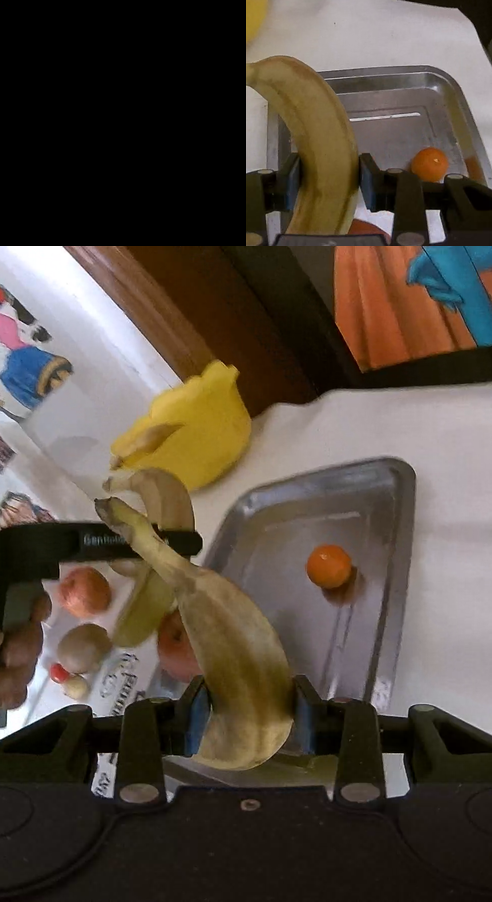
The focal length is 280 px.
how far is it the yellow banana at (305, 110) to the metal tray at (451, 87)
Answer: ~8.3 inches
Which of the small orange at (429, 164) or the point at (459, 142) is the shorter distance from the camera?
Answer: The small orange at (429, 164)
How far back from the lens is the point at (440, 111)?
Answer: ~11.7 inches
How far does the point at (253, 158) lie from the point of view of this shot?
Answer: ~9.4 inches
